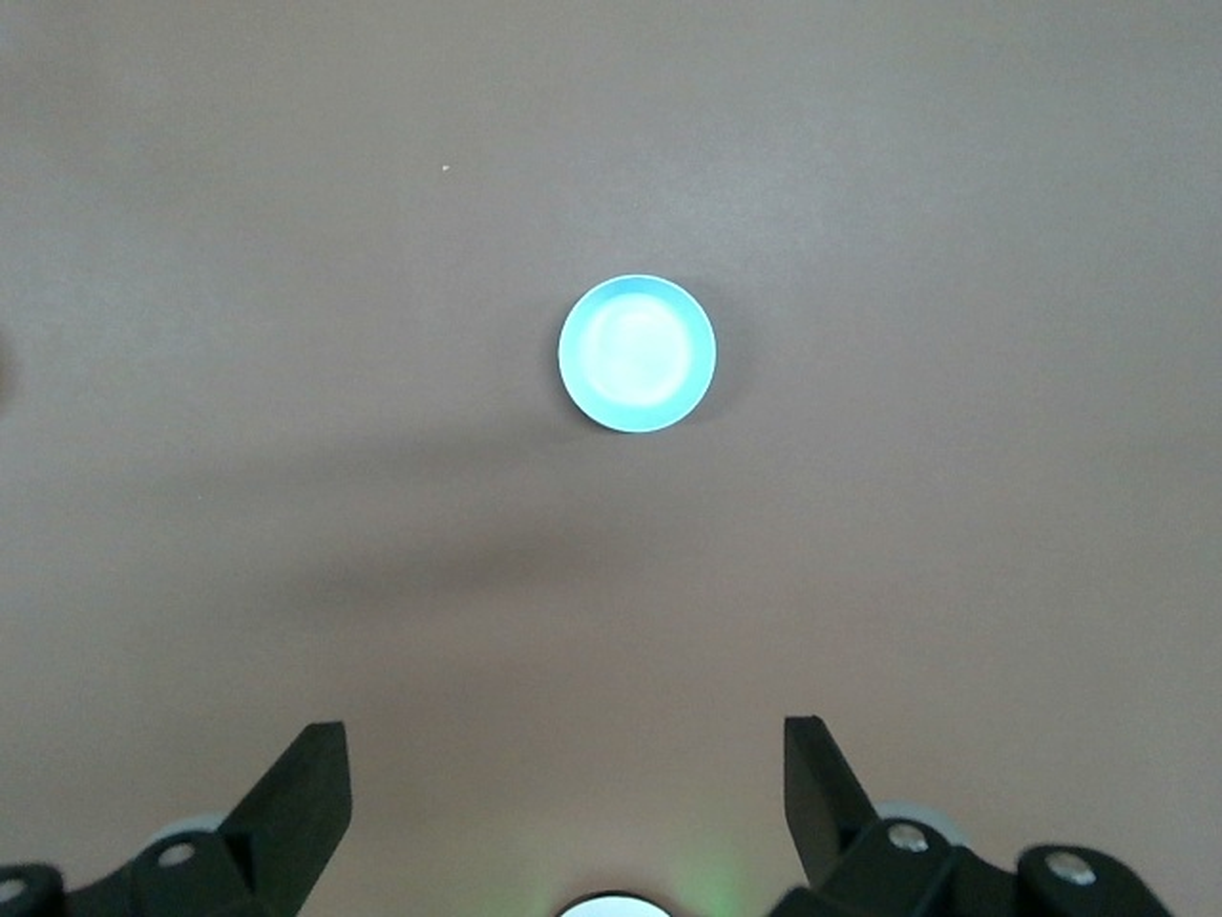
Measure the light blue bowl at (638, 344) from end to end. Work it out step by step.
Real span ≈ 12.2 cm
Opposite edges: (637, 276), (637, 432)
Span in the image = 432 - 276 = 156 px
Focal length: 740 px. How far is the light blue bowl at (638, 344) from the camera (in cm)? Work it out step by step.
Depth = focal length · real span / span in the image = 740 · 12.2 / 156 = 57.9 cm
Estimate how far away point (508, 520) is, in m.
0.634
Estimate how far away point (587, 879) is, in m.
0.693
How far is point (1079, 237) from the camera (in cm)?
58.8
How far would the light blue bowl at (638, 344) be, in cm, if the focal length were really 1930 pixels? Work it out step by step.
Depth = focal length · real span / span in the image = 1930 · 12.2 / 156 = 150.9 cm
